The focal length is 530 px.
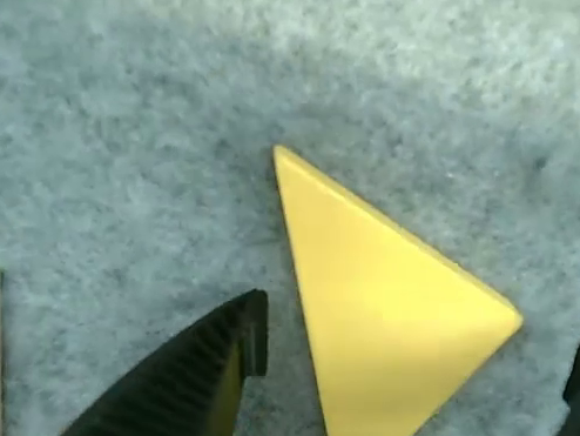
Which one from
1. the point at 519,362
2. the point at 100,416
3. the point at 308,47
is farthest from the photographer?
the point at 519,362

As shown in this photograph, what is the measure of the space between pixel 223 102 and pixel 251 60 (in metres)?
0.011

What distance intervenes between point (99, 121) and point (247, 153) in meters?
0.032

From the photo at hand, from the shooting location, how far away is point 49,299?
0.130 m

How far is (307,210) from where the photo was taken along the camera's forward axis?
10.8cm

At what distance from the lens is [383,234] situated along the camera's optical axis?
0.352ft

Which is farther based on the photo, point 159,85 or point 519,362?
point 519,362

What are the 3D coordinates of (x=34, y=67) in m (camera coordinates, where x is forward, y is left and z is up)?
(0.110, 0.052, 0.031)

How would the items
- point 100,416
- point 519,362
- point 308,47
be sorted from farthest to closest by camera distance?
point 519,362
point 308,47
point 100,416

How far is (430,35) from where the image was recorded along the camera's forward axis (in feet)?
0.340

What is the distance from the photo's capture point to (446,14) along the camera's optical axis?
0.335ft

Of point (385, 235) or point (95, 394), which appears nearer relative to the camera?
point (385, 235)

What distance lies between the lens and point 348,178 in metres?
0.115

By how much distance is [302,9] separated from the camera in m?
0.103

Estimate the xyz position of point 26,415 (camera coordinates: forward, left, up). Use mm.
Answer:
(145, 70, -53)

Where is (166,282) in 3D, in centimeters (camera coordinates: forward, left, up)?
(12.7, 2.9, -1.5)

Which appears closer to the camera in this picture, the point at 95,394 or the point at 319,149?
the point at 319,149

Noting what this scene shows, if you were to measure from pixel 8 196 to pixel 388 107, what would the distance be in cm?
8.6

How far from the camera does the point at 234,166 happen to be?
11.6cm

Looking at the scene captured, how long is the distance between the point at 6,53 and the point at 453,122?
0.305 ft

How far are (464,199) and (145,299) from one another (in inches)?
3.08

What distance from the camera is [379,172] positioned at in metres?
0.115
